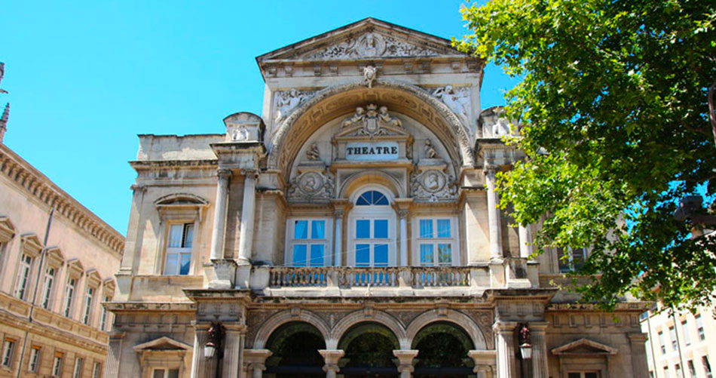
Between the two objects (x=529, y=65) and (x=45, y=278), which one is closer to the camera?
(x=529, y=65)

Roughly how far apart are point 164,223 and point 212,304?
4520mm

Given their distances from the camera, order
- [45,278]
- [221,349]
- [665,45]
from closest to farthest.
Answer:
1. [665,45]
2. [221,349]
3. [45,278]

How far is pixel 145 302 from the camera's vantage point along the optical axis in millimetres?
20984

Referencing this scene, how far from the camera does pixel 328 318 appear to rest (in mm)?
19781

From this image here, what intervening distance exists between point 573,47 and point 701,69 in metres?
2.56

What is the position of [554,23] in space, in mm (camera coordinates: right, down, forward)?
(4212, -3541, 13430)

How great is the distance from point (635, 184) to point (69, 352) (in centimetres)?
2957

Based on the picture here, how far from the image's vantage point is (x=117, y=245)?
39.4m

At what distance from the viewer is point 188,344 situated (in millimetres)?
20359

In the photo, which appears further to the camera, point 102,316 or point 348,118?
point 102,316

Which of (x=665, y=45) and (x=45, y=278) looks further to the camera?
(x=45, y=278)

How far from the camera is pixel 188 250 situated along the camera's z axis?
22.2 meters

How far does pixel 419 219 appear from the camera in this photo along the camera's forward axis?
23062 millimetres

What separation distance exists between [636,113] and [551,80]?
2051 mm

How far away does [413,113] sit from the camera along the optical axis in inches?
947

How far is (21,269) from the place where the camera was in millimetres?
28469

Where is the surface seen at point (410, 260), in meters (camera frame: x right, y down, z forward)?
(1.88, 2.56, 22.41)

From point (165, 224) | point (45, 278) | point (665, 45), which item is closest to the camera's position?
point (665, 45)

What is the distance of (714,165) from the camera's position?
1338 cm

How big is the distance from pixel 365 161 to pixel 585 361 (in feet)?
33.4

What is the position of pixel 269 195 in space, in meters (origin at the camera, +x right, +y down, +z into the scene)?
(-3.09, 0.24, 21.86)

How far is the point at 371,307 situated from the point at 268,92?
30.0 ft
